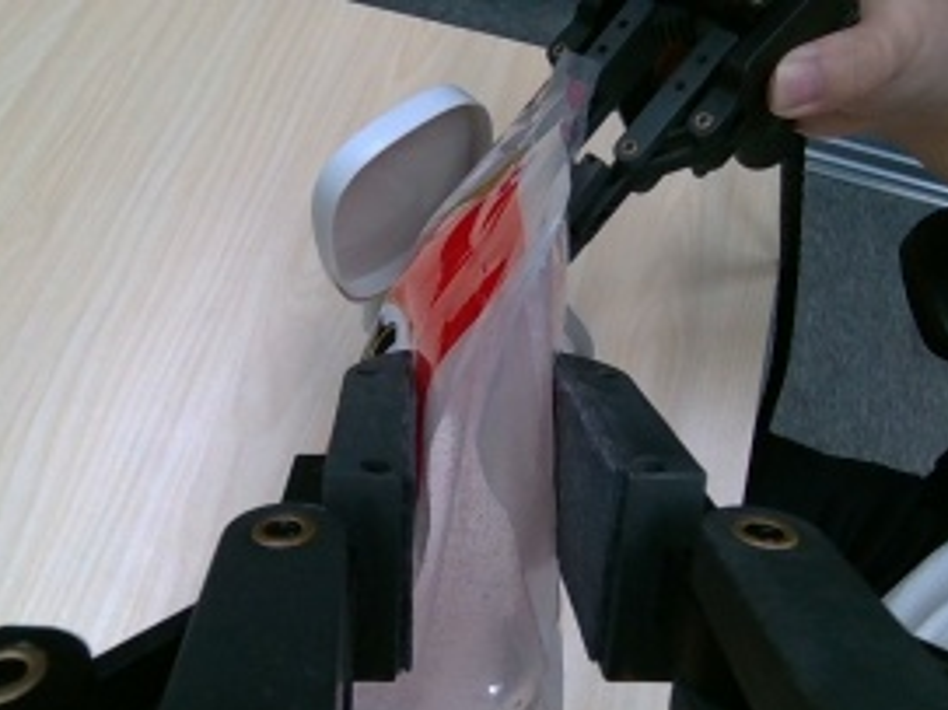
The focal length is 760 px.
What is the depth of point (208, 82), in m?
0.482
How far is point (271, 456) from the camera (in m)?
0.389
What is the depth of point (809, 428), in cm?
107.1
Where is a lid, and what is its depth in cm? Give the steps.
Position in the image: (407, 159)
Endpoints: (326, 271), (454, 88)
Apparent size = √((454 − 326)² + (271 − 88)²) = 223 px
Real size ≈ 7.4 cm
Distance from the camera = focal length × real size / apparent size = 760 × 7.4 / 223 = 25.2 cm
